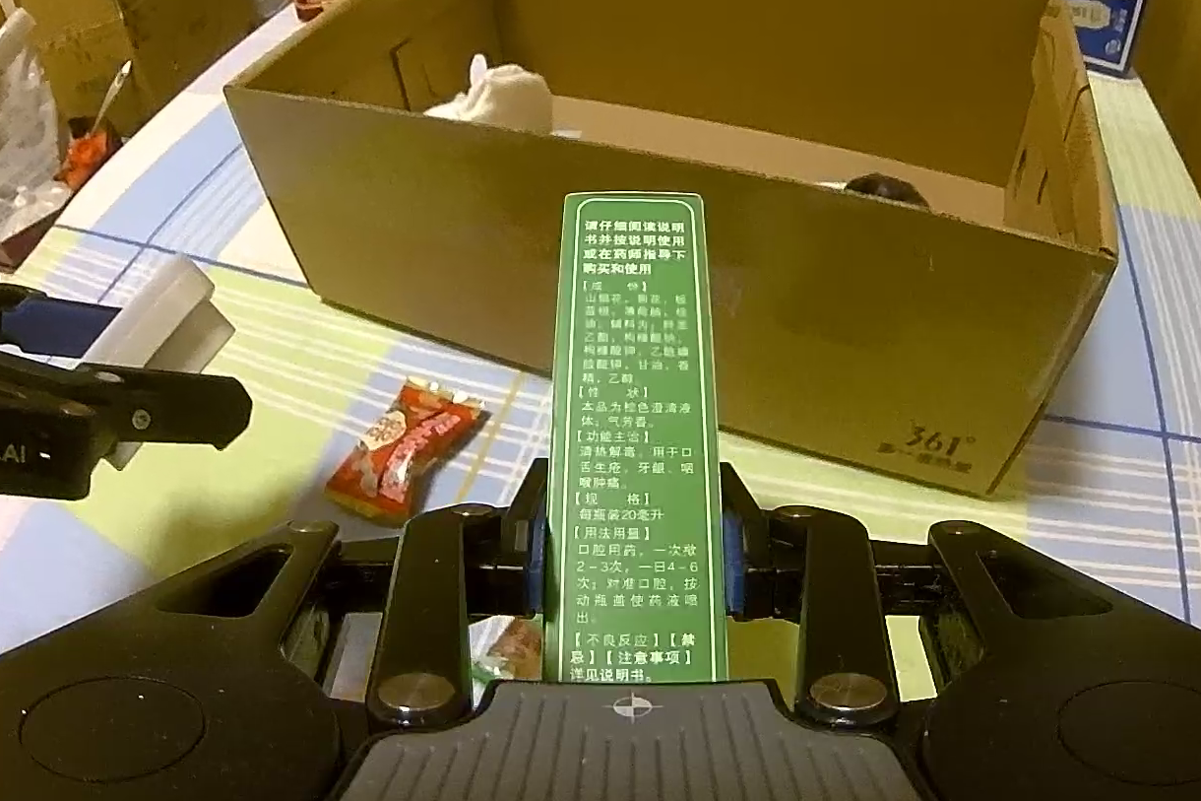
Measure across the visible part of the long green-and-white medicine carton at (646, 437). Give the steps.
True span ≈ 2.7 cm
Endpoints: (551, 437), (718, 437)
Apparent span = 718 − 551 = 167 px
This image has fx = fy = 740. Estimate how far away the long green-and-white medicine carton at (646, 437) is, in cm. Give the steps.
Depth = focal length × true span / apparent span = 740 × 2.7 / 167 = 12.0 cm
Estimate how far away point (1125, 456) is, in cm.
26.8
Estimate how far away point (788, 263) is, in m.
0.217
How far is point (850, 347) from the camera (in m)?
0.231
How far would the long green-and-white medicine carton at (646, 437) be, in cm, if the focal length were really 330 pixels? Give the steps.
Depth = focal length × true span / apparent span = 330 × 2.7 / 167 = 5.3 cm
